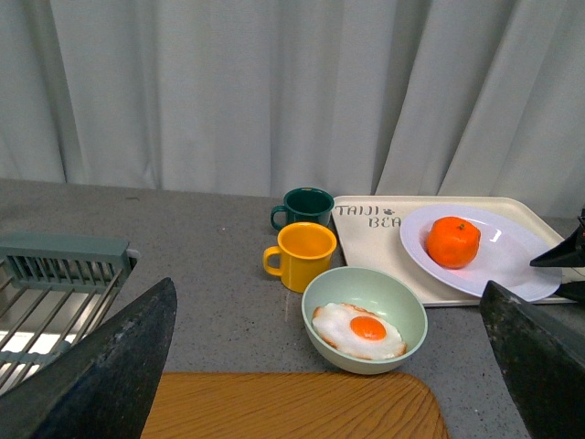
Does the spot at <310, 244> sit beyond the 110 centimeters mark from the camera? no
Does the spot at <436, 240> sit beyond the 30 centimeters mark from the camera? yes
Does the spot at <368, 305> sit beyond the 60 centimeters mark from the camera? no
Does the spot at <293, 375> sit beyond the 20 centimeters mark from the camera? yes
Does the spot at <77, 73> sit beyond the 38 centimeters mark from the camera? yes
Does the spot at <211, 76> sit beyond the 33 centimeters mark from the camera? yes
